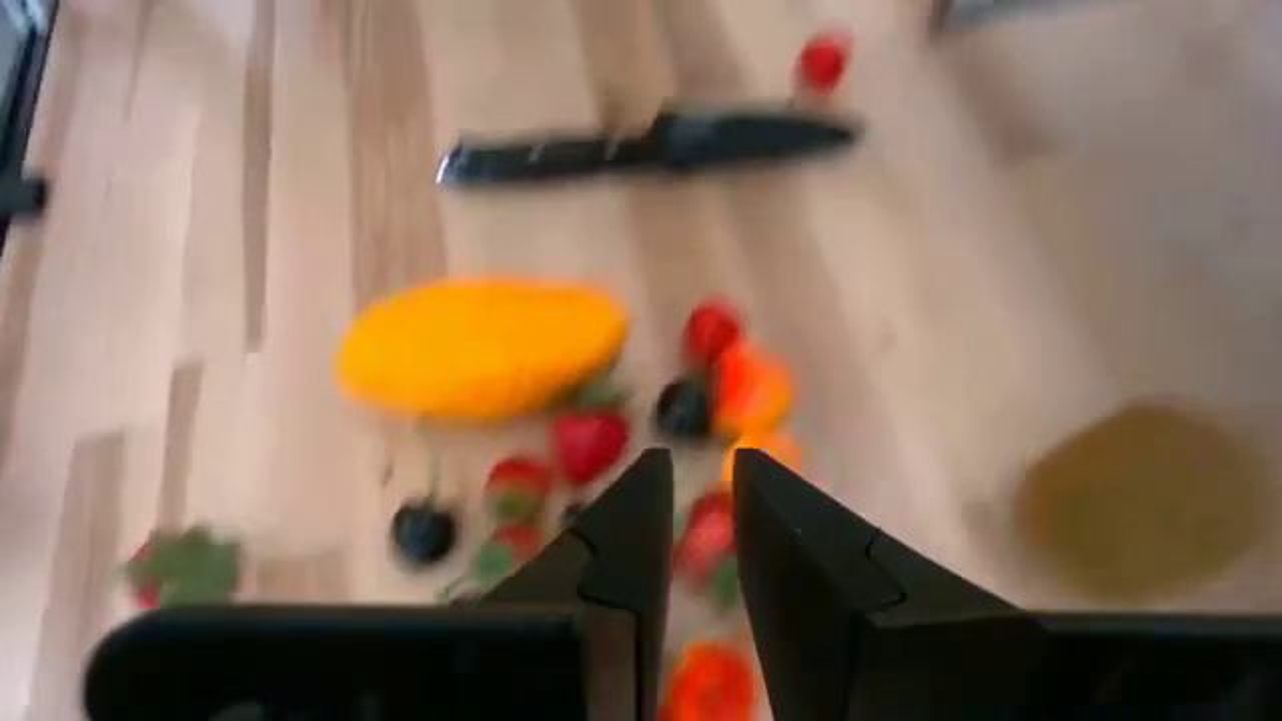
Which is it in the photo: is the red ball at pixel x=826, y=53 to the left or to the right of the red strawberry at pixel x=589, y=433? right
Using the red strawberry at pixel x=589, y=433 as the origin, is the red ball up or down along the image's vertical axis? up
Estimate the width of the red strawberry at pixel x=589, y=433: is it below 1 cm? no
